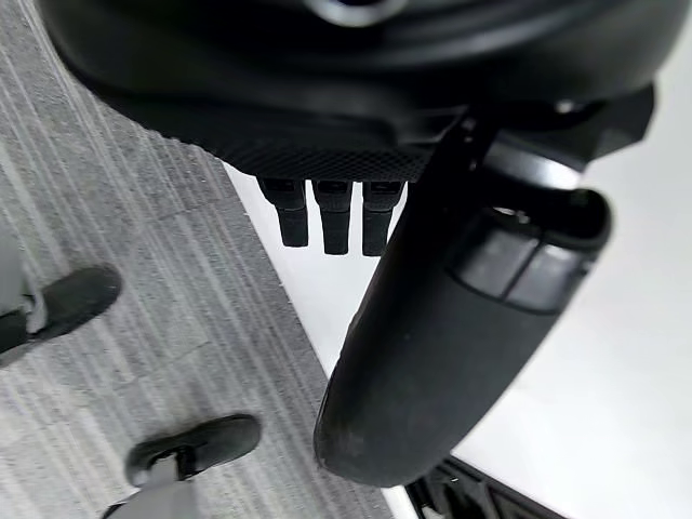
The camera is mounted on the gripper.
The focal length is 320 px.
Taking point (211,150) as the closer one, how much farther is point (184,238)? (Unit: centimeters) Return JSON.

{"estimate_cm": 49.0}

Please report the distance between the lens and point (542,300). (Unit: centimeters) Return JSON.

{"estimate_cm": 4.5}

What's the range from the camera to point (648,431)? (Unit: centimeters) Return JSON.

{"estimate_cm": 16.0}

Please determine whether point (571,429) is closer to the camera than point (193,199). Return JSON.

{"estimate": true}

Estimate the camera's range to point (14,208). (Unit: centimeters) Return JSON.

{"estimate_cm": 46.0}

